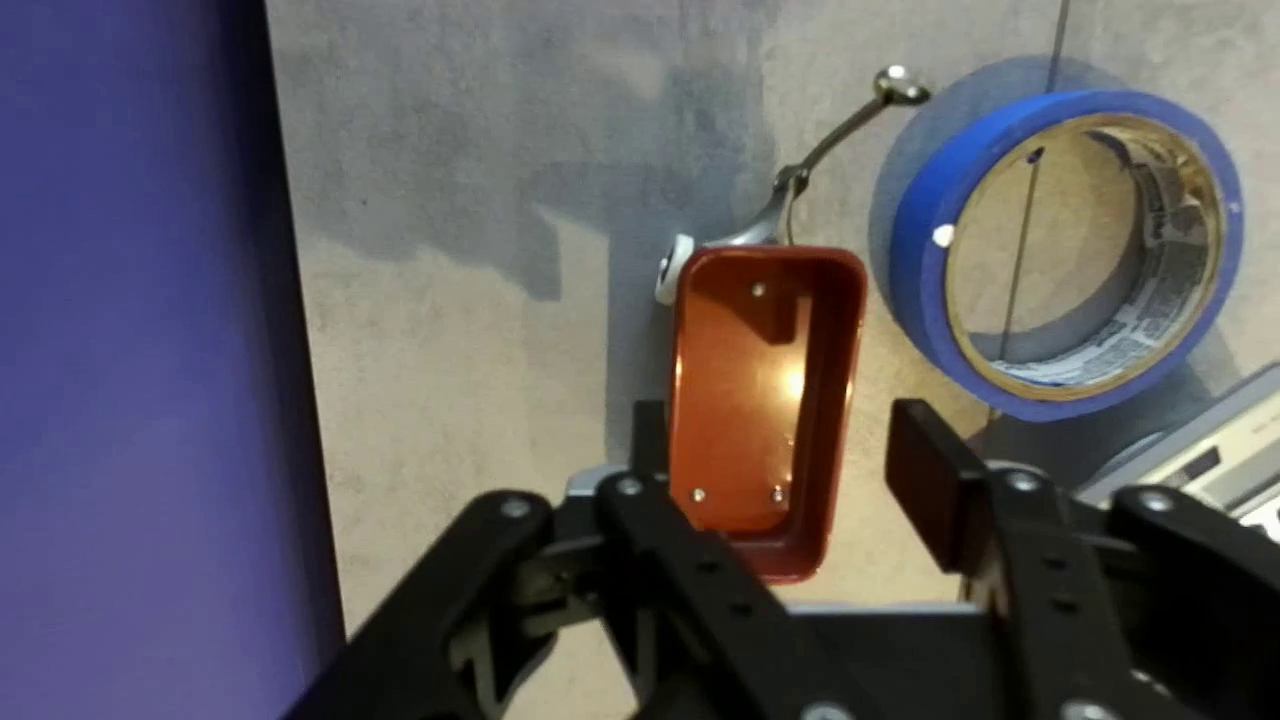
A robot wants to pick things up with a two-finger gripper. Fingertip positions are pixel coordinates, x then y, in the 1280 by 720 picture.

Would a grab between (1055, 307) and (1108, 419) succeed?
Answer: Yes

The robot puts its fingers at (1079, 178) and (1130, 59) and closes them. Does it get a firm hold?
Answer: Yes

